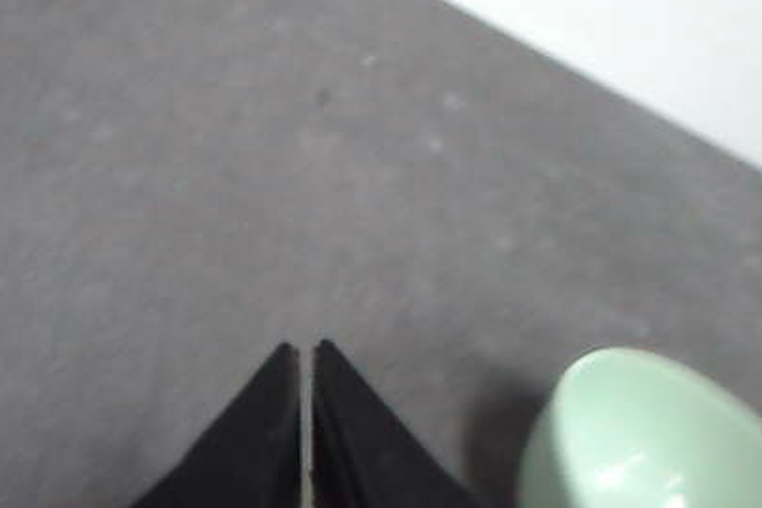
how far do the fingers have to go forward to get to the green bowl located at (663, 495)
Use cm. Just the number. -> 16.1
So is the green bowl left of the fingers, or right of them? -> right
